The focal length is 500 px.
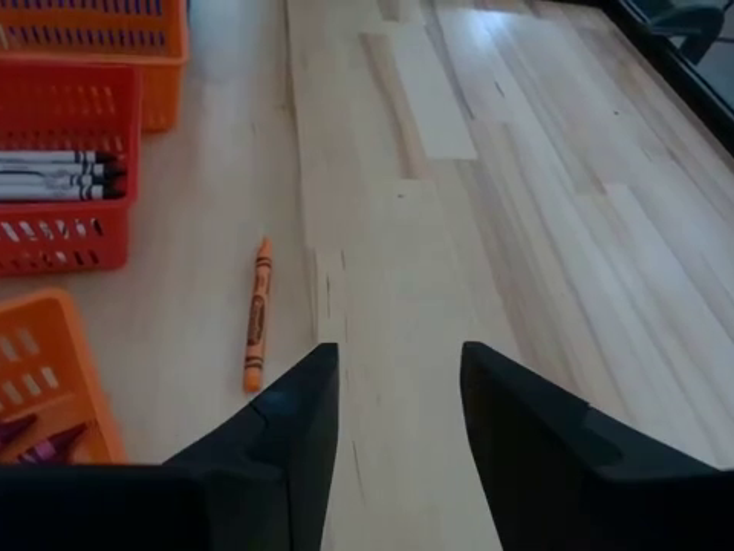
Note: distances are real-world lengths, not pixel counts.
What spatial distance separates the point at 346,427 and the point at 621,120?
1.280 ft

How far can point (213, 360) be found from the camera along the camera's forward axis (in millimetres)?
235

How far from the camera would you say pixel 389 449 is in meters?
0.224

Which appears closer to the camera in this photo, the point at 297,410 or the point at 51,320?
the point at 297,410

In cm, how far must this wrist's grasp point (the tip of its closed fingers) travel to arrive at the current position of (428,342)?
15.8

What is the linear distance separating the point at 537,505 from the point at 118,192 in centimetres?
27.3

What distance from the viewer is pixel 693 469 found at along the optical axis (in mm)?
58

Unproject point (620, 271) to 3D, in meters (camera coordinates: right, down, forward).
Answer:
(0.164, -0.002, 0.329)

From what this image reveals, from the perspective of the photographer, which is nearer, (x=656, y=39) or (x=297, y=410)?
(x=297, y=410)

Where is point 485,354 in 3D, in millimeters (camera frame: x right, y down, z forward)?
(23, 15, 99)

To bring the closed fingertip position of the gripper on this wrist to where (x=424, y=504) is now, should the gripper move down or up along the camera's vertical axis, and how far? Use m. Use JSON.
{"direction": "down", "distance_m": 0.078}

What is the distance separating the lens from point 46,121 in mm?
269

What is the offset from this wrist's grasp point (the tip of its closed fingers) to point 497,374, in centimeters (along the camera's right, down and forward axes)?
(1.6, -0.2, -2.1)

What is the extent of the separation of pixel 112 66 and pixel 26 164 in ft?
0.248

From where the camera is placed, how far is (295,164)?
33.2 centimetres

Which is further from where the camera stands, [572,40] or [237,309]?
[572,40]

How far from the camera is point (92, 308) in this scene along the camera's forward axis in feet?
0.784

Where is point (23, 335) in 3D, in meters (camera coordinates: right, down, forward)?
(-0.128, 0.023, 0.180)

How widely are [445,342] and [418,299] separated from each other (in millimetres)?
29

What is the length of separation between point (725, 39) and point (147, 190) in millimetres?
3663

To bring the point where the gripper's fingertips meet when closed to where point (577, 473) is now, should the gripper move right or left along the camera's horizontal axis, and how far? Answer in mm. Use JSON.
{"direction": "right", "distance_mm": 19}

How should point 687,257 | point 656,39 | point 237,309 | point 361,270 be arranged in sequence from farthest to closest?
point 656,39
point 687,257
point 361,270
point 237,309

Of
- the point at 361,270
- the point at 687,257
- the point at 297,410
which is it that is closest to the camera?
the point at 297,410

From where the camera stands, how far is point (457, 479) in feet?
0.727

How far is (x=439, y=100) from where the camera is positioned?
41.7 cm

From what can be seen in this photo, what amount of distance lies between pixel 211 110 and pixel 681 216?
13.98 inches

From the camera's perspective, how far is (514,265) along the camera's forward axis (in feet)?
1.026
